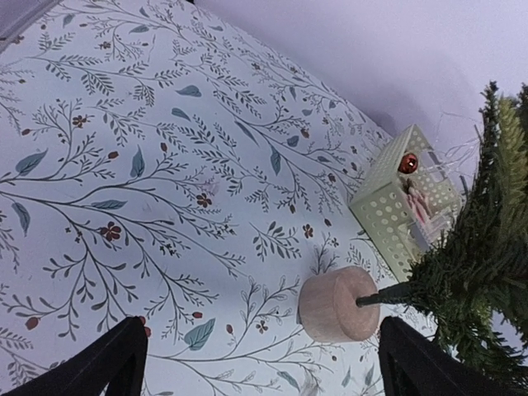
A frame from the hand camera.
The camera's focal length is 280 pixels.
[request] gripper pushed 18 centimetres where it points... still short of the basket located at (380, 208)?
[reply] yep
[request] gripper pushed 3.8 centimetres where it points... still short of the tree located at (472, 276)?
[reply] nope
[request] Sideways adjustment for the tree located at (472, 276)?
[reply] 4.0 inches right
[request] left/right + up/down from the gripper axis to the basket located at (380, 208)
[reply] 6.1 inches right, then 3.1 inches down
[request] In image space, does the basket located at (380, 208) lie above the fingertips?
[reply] yep
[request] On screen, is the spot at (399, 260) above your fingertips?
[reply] yep
